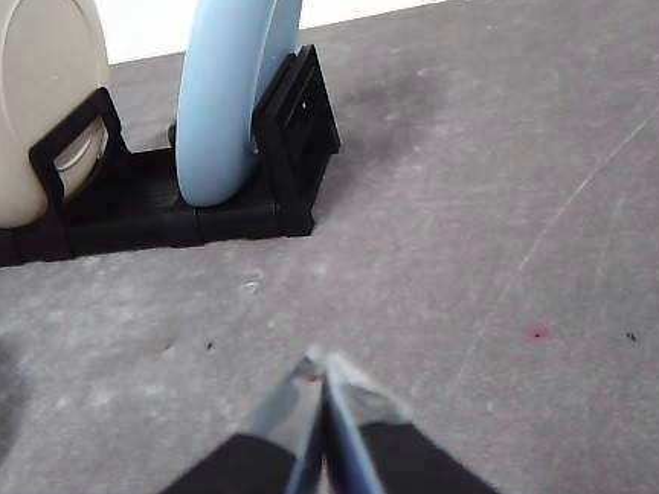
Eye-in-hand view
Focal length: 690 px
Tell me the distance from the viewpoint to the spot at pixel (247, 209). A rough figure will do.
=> 41 cm
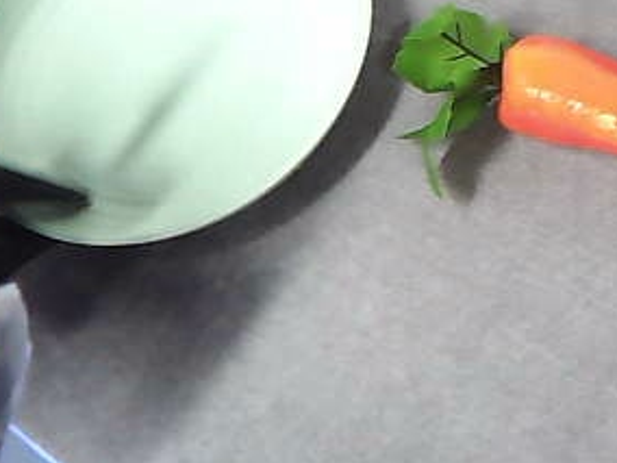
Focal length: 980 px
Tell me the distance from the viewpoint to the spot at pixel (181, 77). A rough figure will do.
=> 46 cm
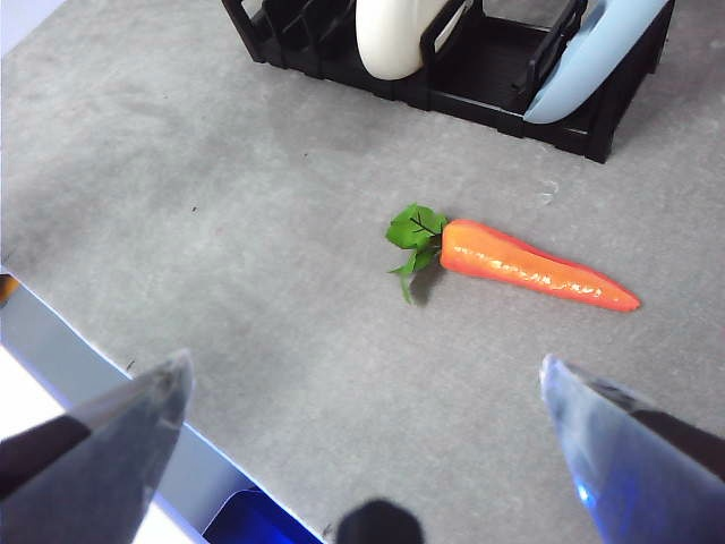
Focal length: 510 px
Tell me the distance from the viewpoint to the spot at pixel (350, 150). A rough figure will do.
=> 49 cm
